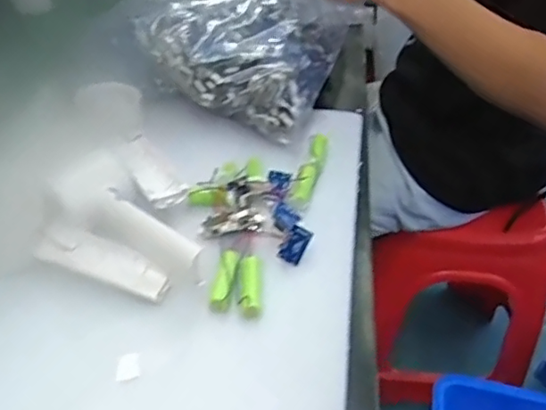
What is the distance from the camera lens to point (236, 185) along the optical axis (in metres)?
0.479

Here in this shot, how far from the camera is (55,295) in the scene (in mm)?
409

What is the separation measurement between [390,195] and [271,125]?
373mm

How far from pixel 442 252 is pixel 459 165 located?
18.0 cm

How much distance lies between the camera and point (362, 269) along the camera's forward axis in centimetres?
44.2

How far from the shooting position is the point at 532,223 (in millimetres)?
949

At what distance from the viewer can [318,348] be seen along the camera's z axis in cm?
40.1

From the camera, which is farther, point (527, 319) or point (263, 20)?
point (527, 319)

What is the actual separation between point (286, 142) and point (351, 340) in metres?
0.236

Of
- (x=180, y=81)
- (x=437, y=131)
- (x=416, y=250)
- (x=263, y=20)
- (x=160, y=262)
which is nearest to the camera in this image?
(x=160, y=262)

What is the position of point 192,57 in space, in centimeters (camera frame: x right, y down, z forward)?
(-7.7, -14.1, 55.7)

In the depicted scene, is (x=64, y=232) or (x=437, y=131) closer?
(x=64, y=232)

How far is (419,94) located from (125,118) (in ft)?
1.534

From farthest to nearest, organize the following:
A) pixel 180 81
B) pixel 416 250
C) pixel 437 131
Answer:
pixel 416 250 > pixel 437 131 > pixel 180 81

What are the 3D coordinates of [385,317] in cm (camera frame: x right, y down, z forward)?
(20.3, 20.3, 105.0)

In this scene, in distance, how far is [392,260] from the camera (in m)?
0.981

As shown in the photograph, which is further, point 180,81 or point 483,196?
point 483,196

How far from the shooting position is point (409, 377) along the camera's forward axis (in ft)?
3.697

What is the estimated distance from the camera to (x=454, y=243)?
95.8cm

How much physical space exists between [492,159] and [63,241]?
2.098 ft

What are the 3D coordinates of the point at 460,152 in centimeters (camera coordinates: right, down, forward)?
(27.1, -7.5, 84.2)

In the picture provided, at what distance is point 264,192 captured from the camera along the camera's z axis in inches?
19.59

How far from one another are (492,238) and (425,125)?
25.5cm
